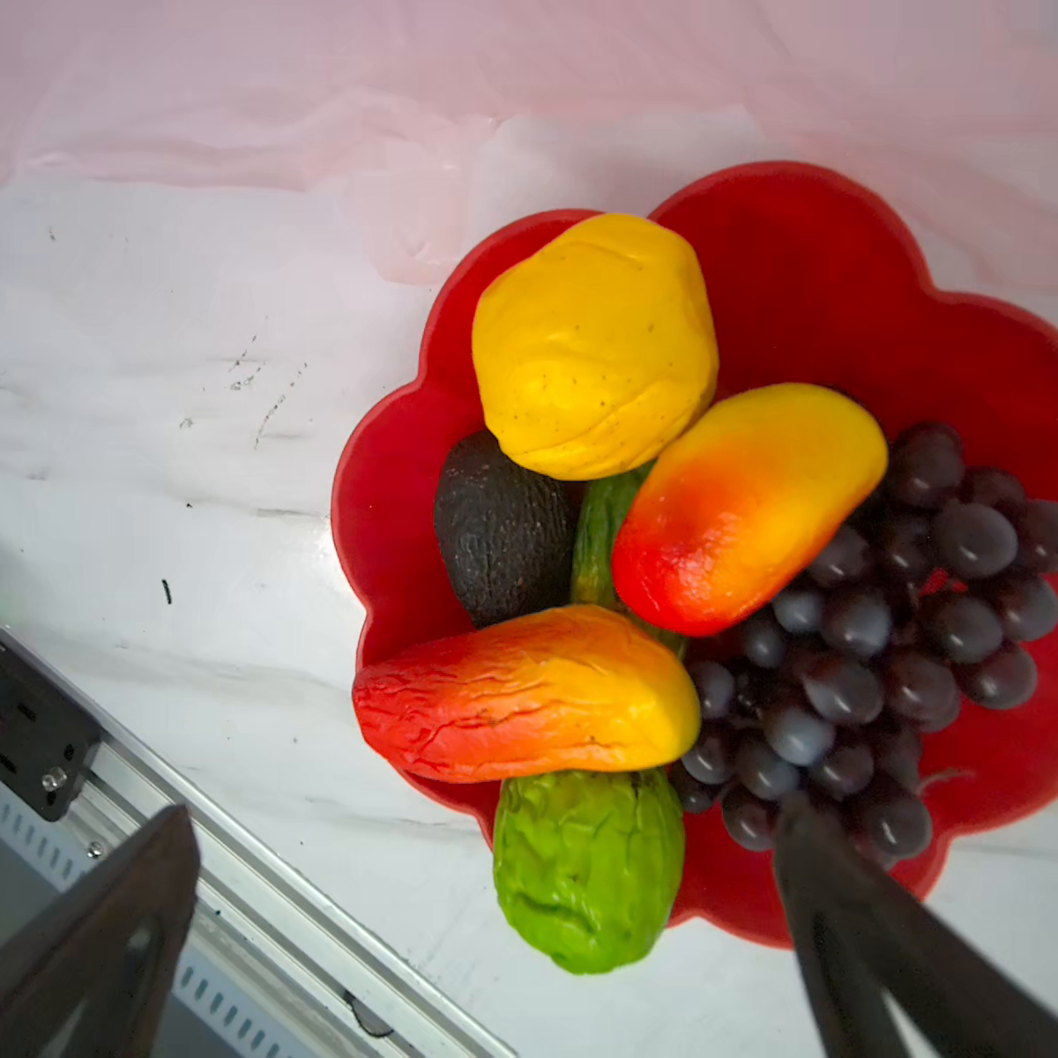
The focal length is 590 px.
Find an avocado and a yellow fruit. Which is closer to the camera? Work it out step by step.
Avocado: at (499, 532), depth ≈ 21.0 cm
Yellow fruit: at (592, 349), depth ≈ 15.7 cm
Depths: 15.7 < 21.0
Closer to the camera: yellow fruit
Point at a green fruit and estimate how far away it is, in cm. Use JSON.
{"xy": [587, 871], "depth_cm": 17.9}
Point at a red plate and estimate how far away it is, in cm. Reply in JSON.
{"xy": [847, 274], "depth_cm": 18.3}
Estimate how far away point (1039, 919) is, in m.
0.234
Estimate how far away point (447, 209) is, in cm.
25.1
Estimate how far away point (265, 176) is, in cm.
27.0
